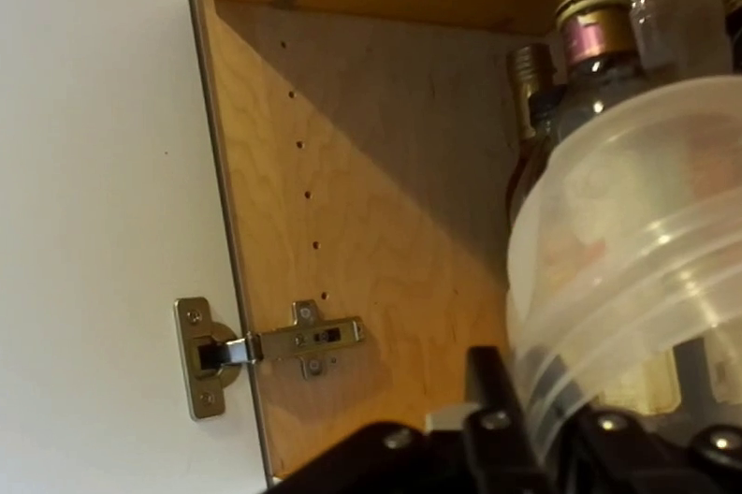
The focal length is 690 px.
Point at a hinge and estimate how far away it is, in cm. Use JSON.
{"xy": [216, 352], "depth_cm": 37.7}
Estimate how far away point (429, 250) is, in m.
0.47
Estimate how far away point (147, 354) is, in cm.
35.1
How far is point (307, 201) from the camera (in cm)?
42.7
